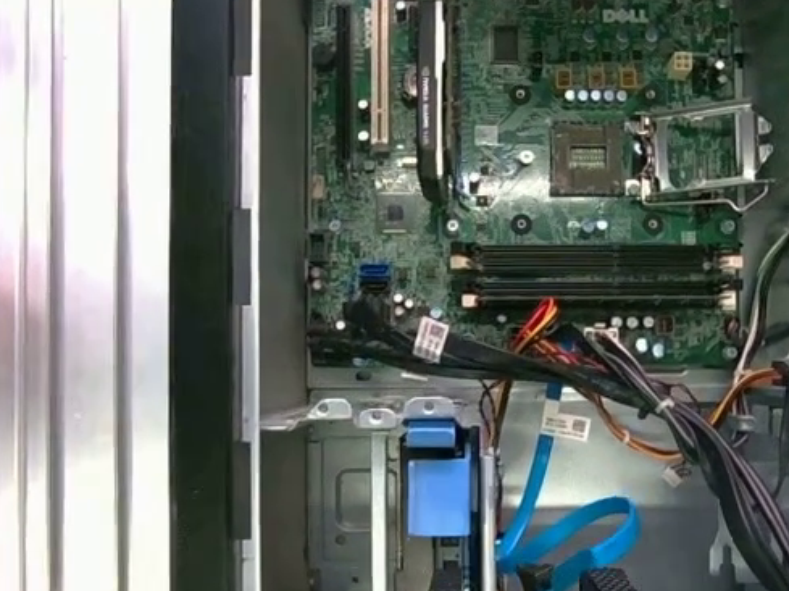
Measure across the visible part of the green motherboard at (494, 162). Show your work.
Actual span ≈ 19.4 cm
Edge pixels: (312, 162), (655, 162)
Span in pixels = 655 − 312 = 343 px
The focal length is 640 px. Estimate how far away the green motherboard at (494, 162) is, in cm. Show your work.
Distance = focal length × actual span ÷ span in pixels = 640 × 19.4 ÷ 343 = 36.2 cm
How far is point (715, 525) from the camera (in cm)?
37.9
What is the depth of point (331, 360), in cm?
35.8
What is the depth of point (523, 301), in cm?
34.9
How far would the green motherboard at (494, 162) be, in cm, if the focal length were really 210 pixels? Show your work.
Distance = focal length × actual span ÷ span in pixels = 210 × 19.4 ÷ 343 = 11.9 cm
